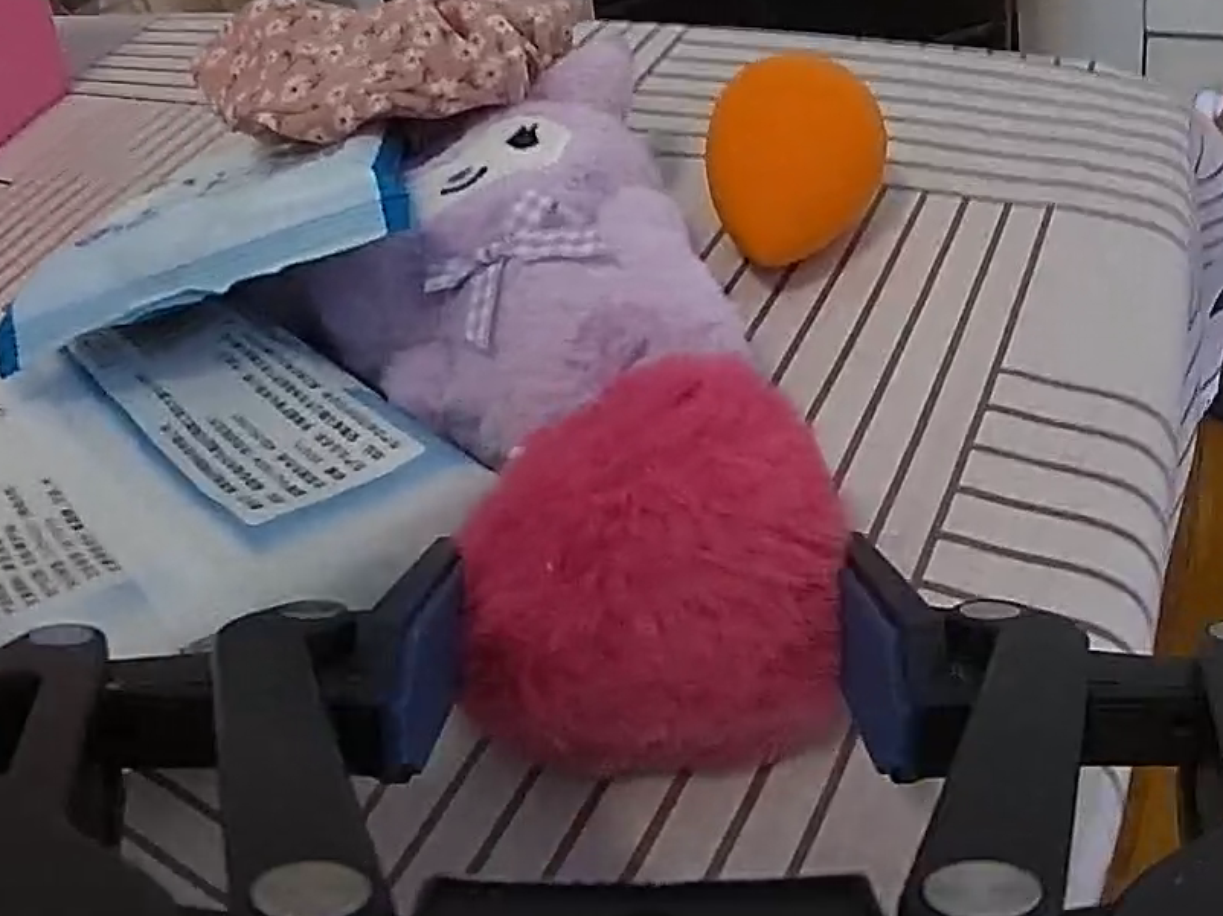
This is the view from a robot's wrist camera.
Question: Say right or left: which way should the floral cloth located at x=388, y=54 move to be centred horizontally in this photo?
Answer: right

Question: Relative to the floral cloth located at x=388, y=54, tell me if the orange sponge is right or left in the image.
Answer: right

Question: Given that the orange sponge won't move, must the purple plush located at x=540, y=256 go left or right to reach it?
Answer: right

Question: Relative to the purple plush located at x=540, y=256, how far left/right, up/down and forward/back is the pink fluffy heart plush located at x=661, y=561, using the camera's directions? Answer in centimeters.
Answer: right 2.0; down 3.9; back 6.7

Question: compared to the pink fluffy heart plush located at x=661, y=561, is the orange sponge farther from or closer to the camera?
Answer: farther

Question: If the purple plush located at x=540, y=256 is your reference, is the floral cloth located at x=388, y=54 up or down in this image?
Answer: up

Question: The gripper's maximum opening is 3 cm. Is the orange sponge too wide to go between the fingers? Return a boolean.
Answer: True

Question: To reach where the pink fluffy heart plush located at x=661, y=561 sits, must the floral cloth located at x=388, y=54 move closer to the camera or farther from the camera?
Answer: closer

